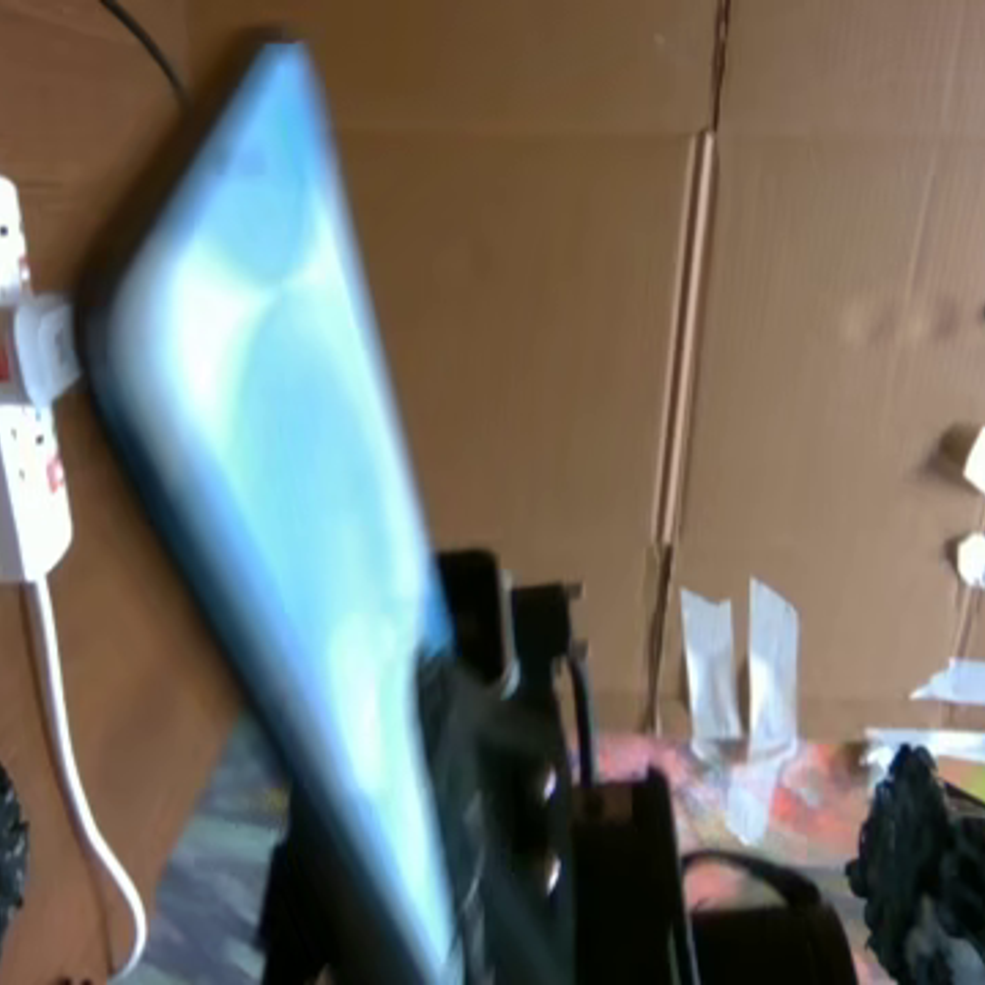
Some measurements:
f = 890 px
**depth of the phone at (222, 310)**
About 8.2 cm.

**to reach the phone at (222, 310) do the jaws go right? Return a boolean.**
false

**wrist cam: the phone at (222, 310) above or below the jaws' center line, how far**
Estimate: 5.1 cm up.

